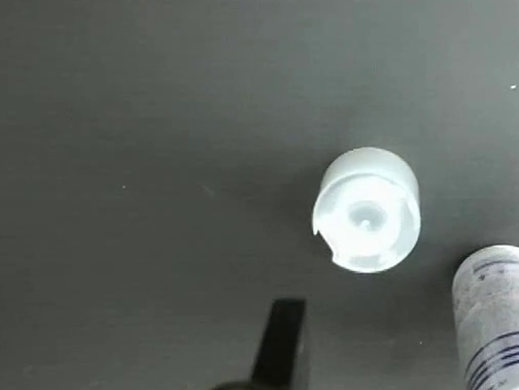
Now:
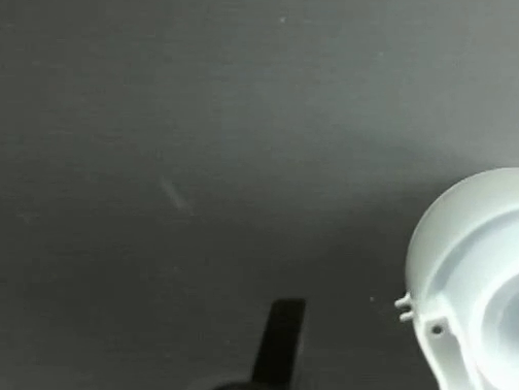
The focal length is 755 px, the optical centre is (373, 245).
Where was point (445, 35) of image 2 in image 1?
[313, 94]
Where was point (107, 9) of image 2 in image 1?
[159, 112]
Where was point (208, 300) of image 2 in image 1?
[233, 234]
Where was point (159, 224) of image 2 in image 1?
[203, 203]
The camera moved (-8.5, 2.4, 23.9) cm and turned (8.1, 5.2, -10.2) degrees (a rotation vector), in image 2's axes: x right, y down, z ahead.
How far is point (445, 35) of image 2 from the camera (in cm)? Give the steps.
In image 1: (313, 94)
Lens distortion: small
Without the rotation = (313, 94) rotated by (-8.1, -5.2, 10.2) degrees = (264, 187)
Parallax in x = 264 - 445 = -181 px
Pixels from centre = 264 - 373 = -109 px
Depth = (focal length × move right - pixels from centre × move ahead) / parallax = (755 × (-8.5) - (-109) × 23.9) / (-181) = (-6417.5 - (-2605.1)) / (-181) = -3812.4 / (-181) = 21.1 cm
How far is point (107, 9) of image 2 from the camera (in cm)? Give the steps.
In image 1: (159, 112)
Lens distortion: small
Without the rotation = (159, 112) rotated by (-8.1, -5.2, 10.2) degrees = (106, 175)
Parallax in y = 175 - 9 = 166 px
Pixels from centre = 175 - 245 = -70 px
Depth = (focal length × move down - pixels from centre × move ahead) / parallax = (755 × 2.4 - (-70) × 23.9) / 166 = (1812 - (-1673)) / 166 = 3485 / 166 = 21.0 cm
